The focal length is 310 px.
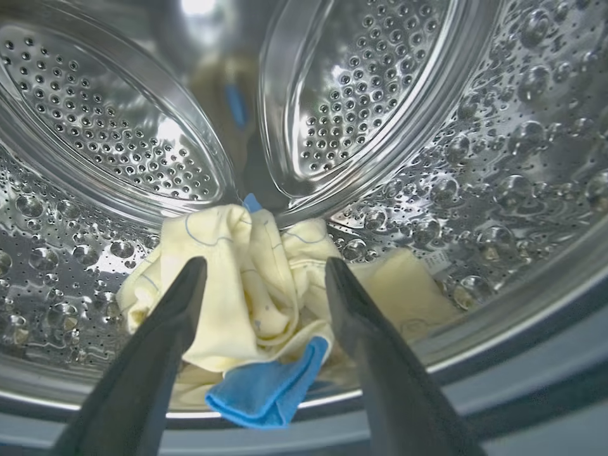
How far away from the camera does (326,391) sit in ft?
0.54

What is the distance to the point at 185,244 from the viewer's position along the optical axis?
0.20 meters

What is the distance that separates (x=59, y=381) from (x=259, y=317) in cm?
11.4

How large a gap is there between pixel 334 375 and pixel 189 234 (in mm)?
123

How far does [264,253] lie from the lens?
8.93 inches

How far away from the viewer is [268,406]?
157 millimetres

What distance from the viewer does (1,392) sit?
0.13 metres

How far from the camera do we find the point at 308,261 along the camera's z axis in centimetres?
23.4

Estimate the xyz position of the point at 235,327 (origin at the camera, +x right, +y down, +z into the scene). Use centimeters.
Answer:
(-4.0, 5.8, 17.7)

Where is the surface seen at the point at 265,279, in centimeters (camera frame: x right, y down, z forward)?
(-2.7, 3.6, 21.3)

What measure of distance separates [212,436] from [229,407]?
0.050ft

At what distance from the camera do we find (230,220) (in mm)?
204

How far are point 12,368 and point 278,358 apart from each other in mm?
139

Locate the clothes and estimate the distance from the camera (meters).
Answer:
[240, 285], 0.188 meters

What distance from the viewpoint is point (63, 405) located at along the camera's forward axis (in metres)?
0.14

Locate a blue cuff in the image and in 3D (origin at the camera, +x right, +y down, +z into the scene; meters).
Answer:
(265, 390), at (-0.020, 0.087, 0.164)
